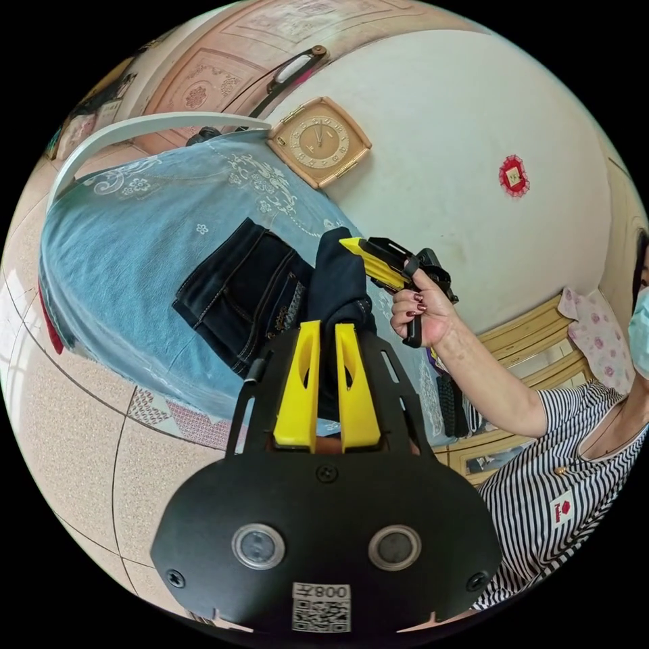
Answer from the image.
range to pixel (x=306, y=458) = 5.2 centimeters
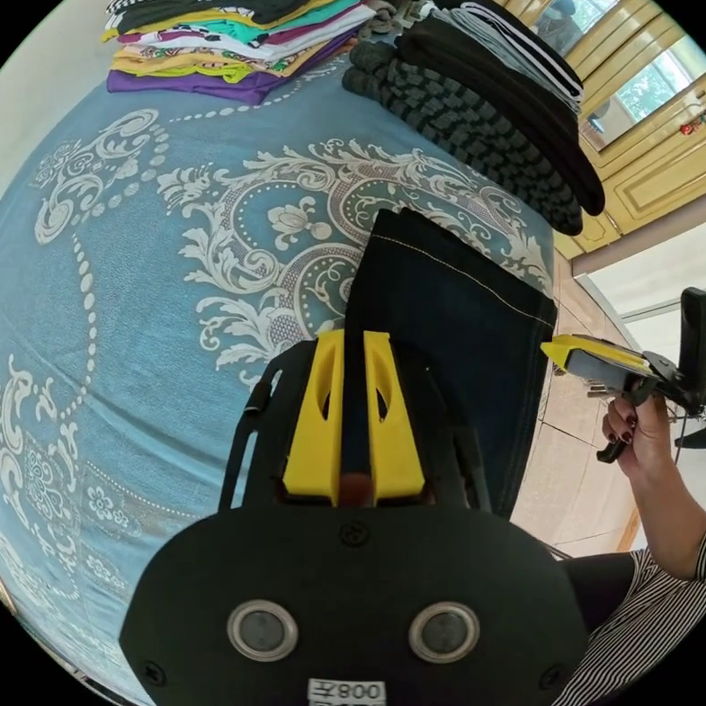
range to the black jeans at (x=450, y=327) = 29.6 centimeters
